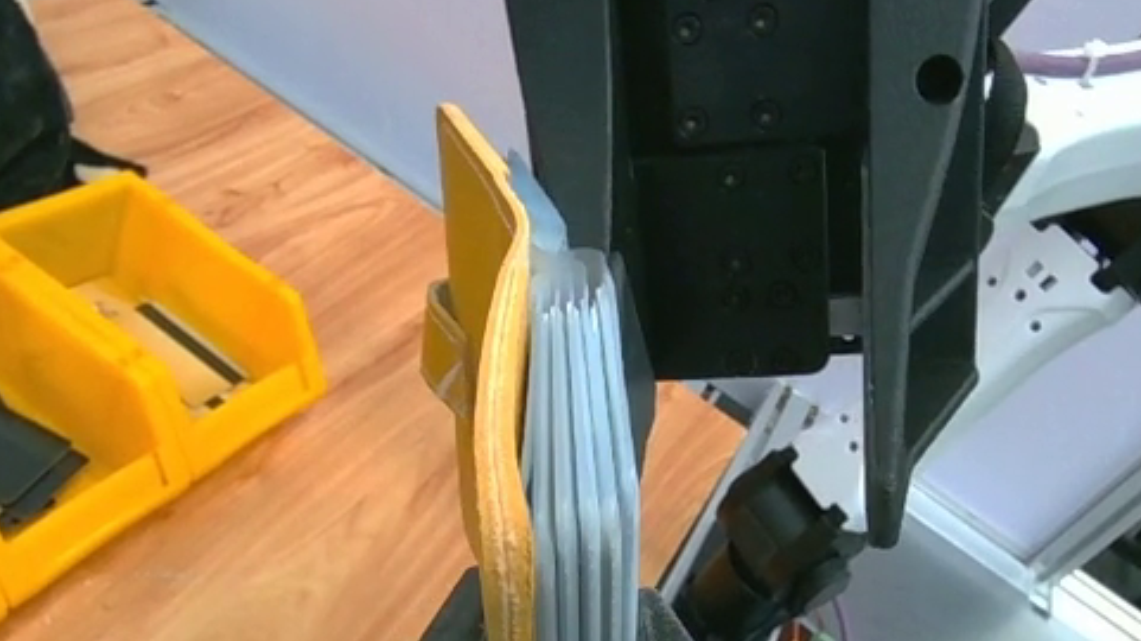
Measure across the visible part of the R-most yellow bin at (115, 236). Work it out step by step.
Actual span ~ 18.5 cm
Edges: (68, 192), (281, 422)
Span in pixels = sqrt((281 - 68)**2 + (422 - 192)**2) = 313 px
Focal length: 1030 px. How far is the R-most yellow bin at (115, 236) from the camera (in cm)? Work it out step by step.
Depth = focal length * actual span / span in pixels = 1030 * 18.5 / 313 = 60.9 cm
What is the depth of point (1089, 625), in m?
0.91
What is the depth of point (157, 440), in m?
0.55
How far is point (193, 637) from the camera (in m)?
0.54
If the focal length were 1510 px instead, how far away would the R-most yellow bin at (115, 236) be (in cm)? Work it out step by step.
Depth = focal length * actual span / span in pixels = 1510 * 18.5 / 313 = 89.2 cm
